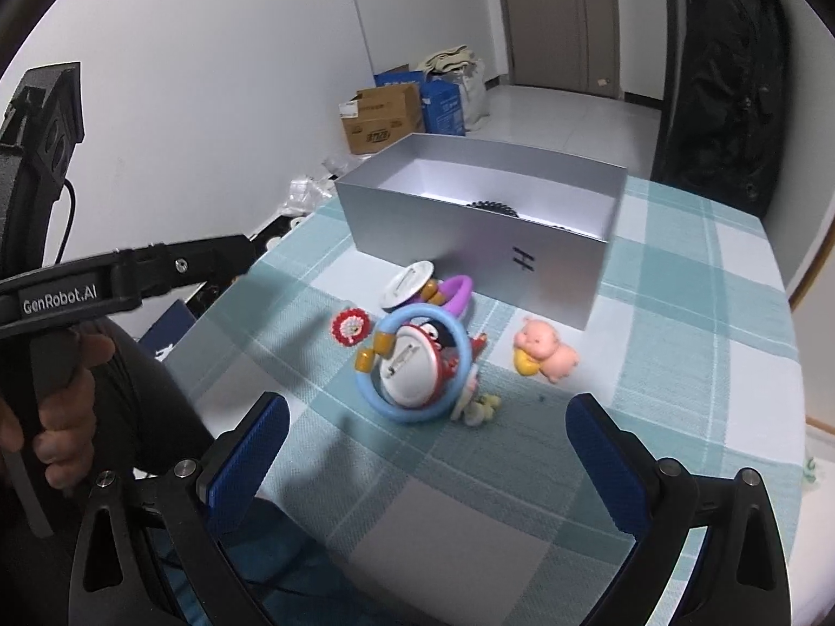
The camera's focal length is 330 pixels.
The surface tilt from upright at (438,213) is 1 degree.
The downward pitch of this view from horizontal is 48 degrees.
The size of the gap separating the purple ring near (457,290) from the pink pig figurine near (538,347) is 1.1 inches.
